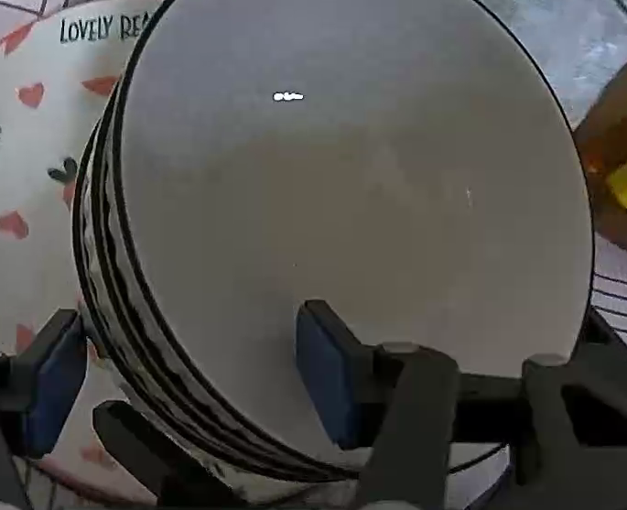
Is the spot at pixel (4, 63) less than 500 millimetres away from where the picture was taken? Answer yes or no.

yes

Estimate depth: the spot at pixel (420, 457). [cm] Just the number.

7.9

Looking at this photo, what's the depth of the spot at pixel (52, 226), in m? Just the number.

0.221

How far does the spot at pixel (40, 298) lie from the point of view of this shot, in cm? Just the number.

21.0

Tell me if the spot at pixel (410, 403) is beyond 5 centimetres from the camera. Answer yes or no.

yes

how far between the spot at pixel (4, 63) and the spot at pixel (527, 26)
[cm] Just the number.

21.2

